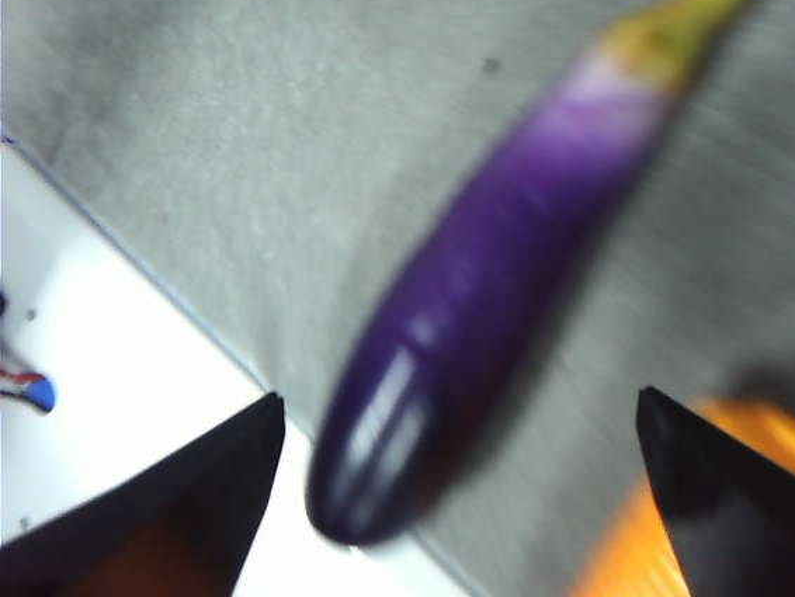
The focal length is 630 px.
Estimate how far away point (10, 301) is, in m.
0.30
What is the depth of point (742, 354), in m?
0.18
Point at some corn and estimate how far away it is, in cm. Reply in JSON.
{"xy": [635, 549], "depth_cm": 16.4}
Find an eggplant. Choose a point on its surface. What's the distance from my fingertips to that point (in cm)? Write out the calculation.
Where the fingertips would meet: pixel (465, 410), depth: about 12.3 cm
Eggplant: pixel (493, 274), depth: about 19.1 cm
Ahead = object depth - fingertip depth = 19.1 - 12.3 = 6.8 cm
Right of the fingertips: about 0.9 cm
Down from the fingertips: about -2.5 cm
Straight-line distance = sqrt(ahead^2 + right^2 + down^2) = sqrt(6.8^2 + 0.9^2 + (-2.5)^2) = 7.3 cm
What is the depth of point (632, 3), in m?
0.18
